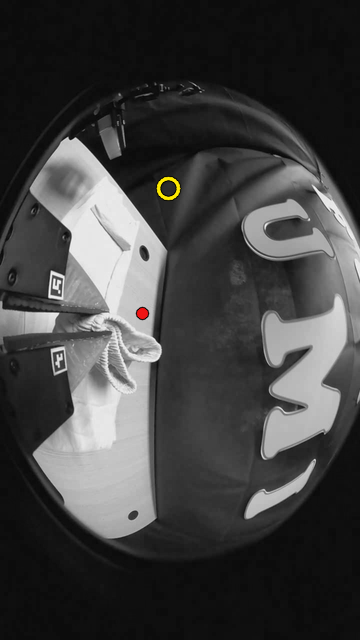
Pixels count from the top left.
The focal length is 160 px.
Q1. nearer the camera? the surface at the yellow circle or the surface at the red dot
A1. the surface at the red dot

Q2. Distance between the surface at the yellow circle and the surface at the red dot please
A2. around 72.9 cm

